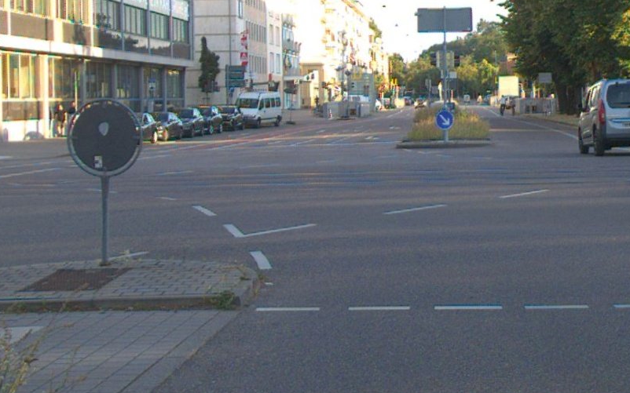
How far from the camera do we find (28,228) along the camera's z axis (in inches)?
681

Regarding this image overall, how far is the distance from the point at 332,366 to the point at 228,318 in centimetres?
191

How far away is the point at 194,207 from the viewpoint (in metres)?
18.9

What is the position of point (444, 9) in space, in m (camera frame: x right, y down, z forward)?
(4.64, -6.45, 45.60)

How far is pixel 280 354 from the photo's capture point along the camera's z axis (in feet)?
26.7

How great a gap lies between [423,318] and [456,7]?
37.1m

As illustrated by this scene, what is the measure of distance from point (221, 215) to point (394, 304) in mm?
8065

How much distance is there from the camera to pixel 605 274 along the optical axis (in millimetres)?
11489

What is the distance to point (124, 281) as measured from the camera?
11093 millimetres

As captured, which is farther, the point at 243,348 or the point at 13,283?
the point at 13,283

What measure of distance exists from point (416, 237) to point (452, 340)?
6005 mm

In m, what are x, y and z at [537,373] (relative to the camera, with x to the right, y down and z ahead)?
(1.31, 1.00, 7.47)

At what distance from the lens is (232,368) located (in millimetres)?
7731

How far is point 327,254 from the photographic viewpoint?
13210mm

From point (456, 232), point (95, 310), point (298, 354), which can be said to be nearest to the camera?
point (298, 354)

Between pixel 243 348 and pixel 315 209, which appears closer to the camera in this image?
pixel 243 348

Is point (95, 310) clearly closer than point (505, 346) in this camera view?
No

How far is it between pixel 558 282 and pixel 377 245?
316 centimetres

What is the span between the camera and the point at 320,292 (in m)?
10.6

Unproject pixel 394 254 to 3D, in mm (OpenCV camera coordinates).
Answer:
(812, 568, 13038)

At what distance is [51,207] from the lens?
20.0 m

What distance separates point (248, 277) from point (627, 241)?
4.95 metres

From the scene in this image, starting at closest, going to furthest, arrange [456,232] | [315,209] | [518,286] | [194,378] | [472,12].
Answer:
[194,378], [518,286], [456,232], [315,209], [472,12]
